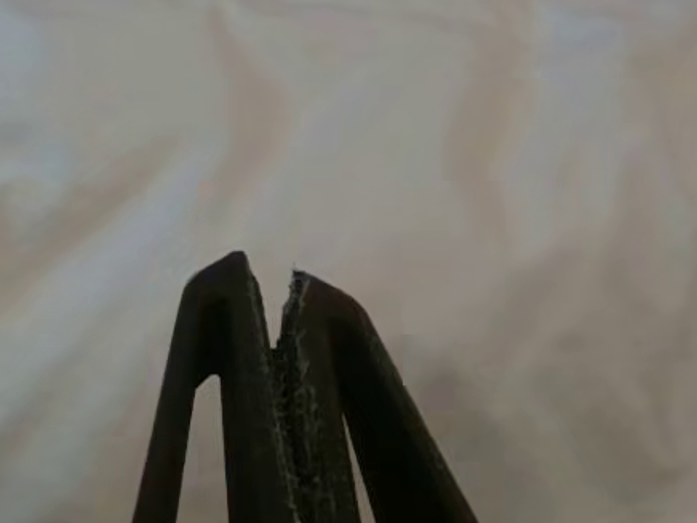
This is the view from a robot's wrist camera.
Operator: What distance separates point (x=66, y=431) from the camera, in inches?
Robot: 12.5 in from the camera.
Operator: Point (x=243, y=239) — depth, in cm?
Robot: Depth: 34.4 cm.
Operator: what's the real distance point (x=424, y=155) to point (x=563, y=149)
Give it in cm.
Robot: Estimated: 5.2 cm.
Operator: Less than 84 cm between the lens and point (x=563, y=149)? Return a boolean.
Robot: true
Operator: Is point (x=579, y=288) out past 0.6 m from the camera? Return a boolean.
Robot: false
